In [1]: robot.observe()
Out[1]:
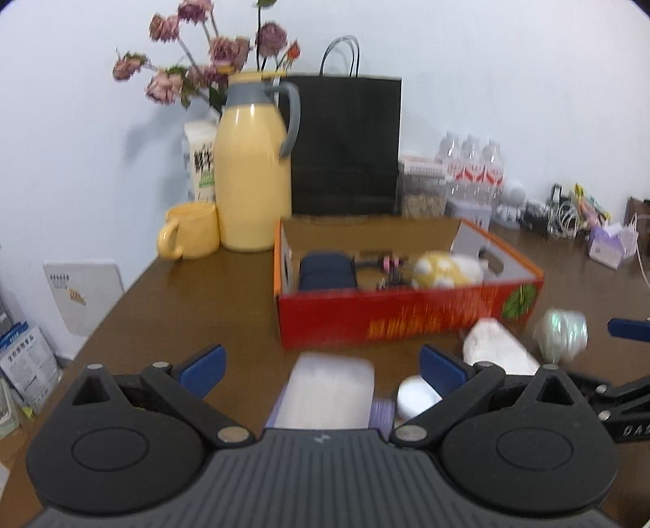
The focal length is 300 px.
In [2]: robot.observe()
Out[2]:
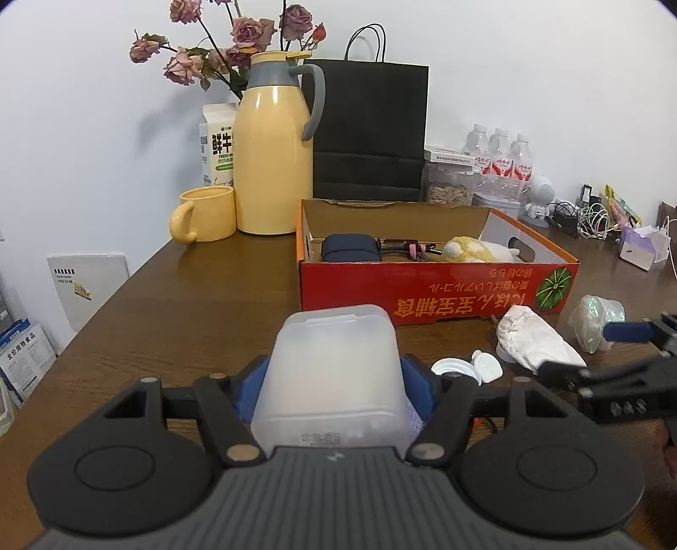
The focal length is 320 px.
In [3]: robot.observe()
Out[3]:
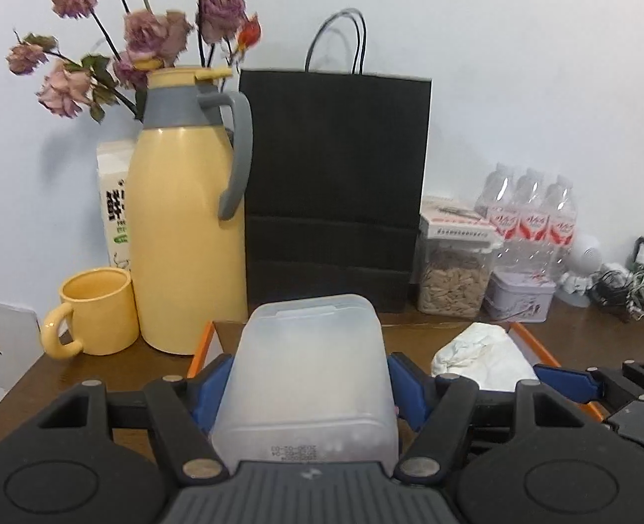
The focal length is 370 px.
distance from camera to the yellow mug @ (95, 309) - 35.7 centimeters.
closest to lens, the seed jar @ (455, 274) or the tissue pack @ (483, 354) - The tissue pack.
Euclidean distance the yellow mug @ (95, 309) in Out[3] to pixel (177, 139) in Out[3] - 20.7 centimeters.
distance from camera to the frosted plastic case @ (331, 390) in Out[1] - 21.0 centimeters.
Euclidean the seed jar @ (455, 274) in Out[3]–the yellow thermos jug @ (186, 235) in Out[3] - 35.6 centimeters.
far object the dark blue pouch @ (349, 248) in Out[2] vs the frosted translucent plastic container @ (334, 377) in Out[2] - The dark blue pouch.
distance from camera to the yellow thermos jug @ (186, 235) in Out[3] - 35.6 centimeters.
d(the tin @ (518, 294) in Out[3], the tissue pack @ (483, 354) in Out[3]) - 34.1 centimeters.
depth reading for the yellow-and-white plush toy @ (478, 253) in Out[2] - 34.4 centimeters.
